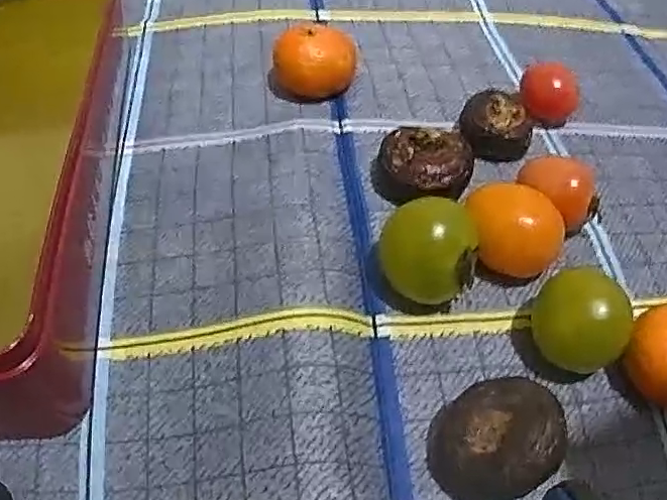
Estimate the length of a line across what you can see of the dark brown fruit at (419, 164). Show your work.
Real size ≈ 4.0 cm
Endpoints: (376, 164), (473, 164)
Size in the image = 473 − 376 = 97 px
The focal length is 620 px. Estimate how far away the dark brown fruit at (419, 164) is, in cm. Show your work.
Distance from the camera = focal length × real size ÷ size in the image = 620 × 4.0 ÷ 97 = 25.6 cm
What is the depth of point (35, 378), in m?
0.170
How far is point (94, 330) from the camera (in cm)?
22.2
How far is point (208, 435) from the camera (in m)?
0.197
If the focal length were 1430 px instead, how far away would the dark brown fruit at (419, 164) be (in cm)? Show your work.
Distance from the camera = focal length × real size ÷ size in the image = 1430 × 4.0 ÷ 97 = 59.0 cm
